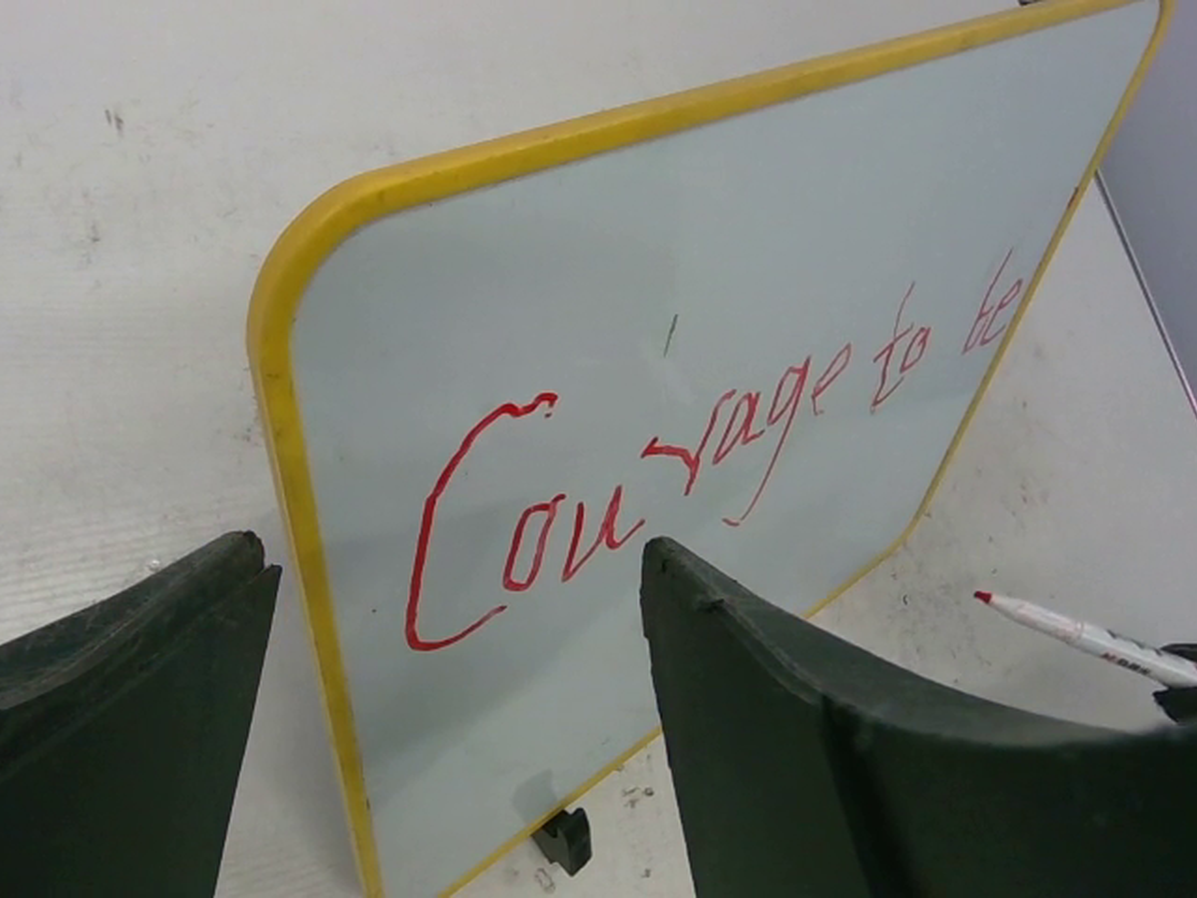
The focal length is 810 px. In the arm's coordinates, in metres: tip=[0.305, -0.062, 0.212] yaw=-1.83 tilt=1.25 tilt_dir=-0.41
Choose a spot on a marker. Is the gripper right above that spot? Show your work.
Marker: at (1168, 668)
Spot straight below the gripper: (390, 582)
Gap right in the image ≈ 0.268 m
Gap up in the image ≈ -0.009 m
Image right, in the arm's axes = (cos(yaw), sin(yaw)) = (cos(-1.83), sin(-1.83)) = (-0.256, -0.967)
Image up, in the arm's axes = (-sin(yaw), cos(yaw)) = (0.967, -0.256)
Move = gap right × image right + gap up × image up = 0.268 × (-0.256, -0.967) + (-0.009) × (0.967, -0.256) = (-0.077, -0.257) m
Target = tip + move = (0.305, -0.062) + (-0.077, -0.257) = (0.228, -0.319) m
Distance to move = √((-0.077)² + (-0.257)²) = 0.268 m
Lined up (within 0.02 m)? 0.268 ≥ 0.02, so no
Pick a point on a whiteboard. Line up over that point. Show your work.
Whiteboard: at (633, 326)
Spot straight below the gripper: (390, 582)
Gap right in the image ≈ 0.045 m
Gap up in the image ≈ 0.057 m
Image right, in the arm's axes = (cos(yaw), sin(yaw)) = (cos(-1.83), sin(-1.83)) = (-0.256, -0.967)
Image up, in the arm's axes = (-sin(yaw), cos(yaw)) = (0.967, -0.256)
Move = gap right × image right + gap up × image up = 0.045 × (-0.256, -0.967) + 0.057 × (0.967, -0.256) = (0.044, -0.058) m
Target = tip + move = (0.305, -0.062) + (0.044, -0.058) = (0.349, -0.120) m
Distance to move = √(0.044² + (-0.058)²) = 0.073 m
Already lined up (within 0.02 m)? 0.073 ≥ 0.02, so no
